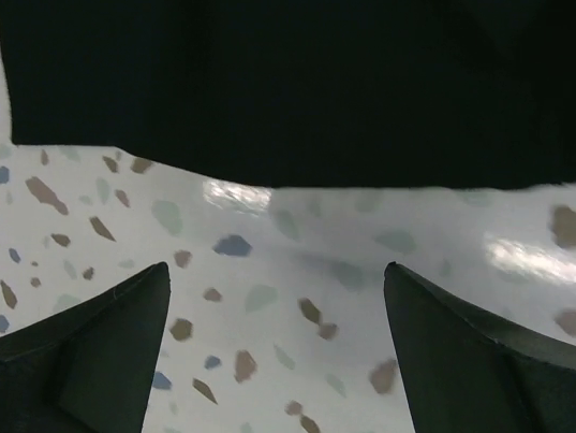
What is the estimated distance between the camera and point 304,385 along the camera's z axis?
211 mm

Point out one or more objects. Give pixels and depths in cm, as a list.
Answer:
- black t-shirt (304, 68): 17.0 cm

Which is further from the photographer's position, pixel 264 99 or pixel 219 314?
pixel 219 314

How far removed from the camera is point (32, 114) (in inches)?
8.60

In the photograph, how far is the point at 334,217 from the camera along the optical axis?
18.4 cm

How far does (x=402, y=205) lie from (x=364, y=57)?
0.197 feet

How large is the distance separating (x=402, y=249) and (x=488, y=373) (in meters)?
0.104

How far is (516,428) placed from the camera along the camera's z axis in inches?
2.63

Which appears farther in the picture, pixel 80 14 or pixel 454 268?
pixel 80 14

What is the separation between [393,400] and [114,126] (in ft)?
0.616

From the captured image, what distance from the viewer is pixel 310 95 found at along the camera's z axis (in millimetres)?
172

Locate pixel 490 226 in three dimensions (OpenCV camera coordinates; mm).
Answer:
(79, 4, 165)

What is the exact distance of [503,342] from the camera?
8.0cm

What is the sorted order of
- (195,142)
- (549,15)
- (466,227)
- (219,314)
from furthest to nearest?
1. (219,314)
2. (195,142)
3. (466,227)
4. (549,15)

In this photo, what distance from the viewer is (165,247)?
215mm

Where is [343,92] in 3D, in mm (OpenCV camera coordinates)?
(22, -49, 167)

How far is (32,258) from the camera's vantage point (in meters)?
0.247
